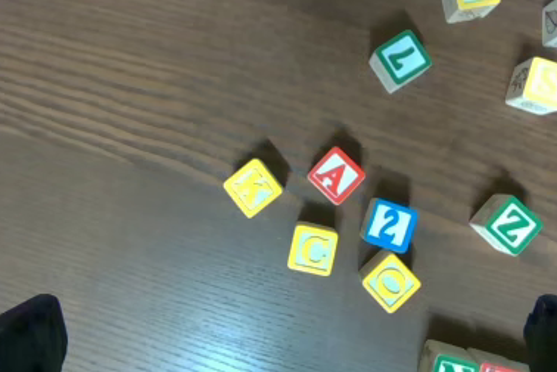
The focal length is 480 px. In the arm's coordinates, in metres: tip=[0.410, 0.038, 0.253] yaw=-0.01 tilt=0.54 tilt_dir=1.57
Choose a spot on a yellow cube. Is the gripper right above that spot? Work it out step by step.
Yellow cube: pixel (252, 188)
Spot straight below the gripper: (290, 230)
Error right in the image ≈ -0.026 m
Error up in the image ≈ 0.030 m
Image right, in the arm's axes = (cos(yaw), sin(yaw)) = (cos(-0.01), sin(-0.01)) = (1.000, -0.010)
Image up, in the arm's axes = (-sin(yaw), cos(yaw)) = (0.010, 1.000)
Move = error right × image right + error up × image up = -0.026 × (1.000, -0.010) + 0.030 × (0.010, 1.000) = (-0.026, 0.030) m
Target = tip + move = (0.410, 0.038) + (-0.026, 0.030) = (0.384, 0.068) m
Length of the move = √((-0.026)² + 0.030²) = 0.040 m
Lined up (within 0.02 m)? 0.040 ≥ 0.02, so no
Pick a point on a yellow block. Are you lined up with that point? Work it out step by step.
Yellow block: pixel (314, 242)
Spot straight below the gripper: (290, 230)
Error right in the image ≈ 0.016 m
Error up in the image ≈ -0.006 m
Image right, in the arm's axes = (cos(yaw), sin(yaw)) = (cos(-0.01), sin(-0.01)) = (1.000, -0.010)
Image up, in the arm's axes = (-sin(yaw), cos(yaw)) = (0.010, 1.000)
Move = error right × image right + error up × image up = 0.016 × (1.000, -0.010) + (-0.006) × (0.010, 1.000) = (0.016, -0.006) m
Target = tip + move = (0.410, 0.038) + (0.016, -0.006) = (0.426, 0.032) m
Length of the move = √(0.016² + (-0.006)²) = 0.017 m
Lined up (within 0.02 m)? 0.017 < 0.02, so yes
